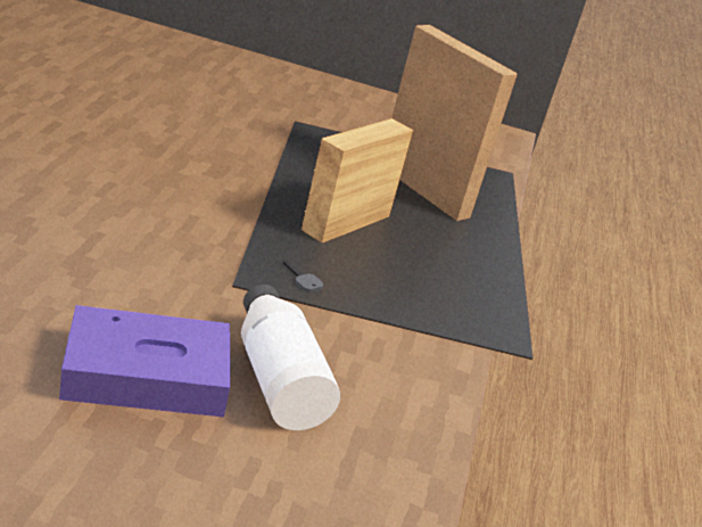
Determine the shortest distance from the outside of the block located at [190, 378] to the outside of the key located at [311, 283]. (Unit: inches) Approx. 4.9 inches
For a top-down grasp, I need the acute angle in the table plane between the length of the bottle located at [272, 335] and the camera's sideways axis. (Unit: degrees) Approx. 71°
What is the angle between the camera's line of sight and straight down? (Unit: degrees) Approx. 60°
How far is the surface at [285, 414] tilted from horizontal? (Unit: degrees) Approx. 90°
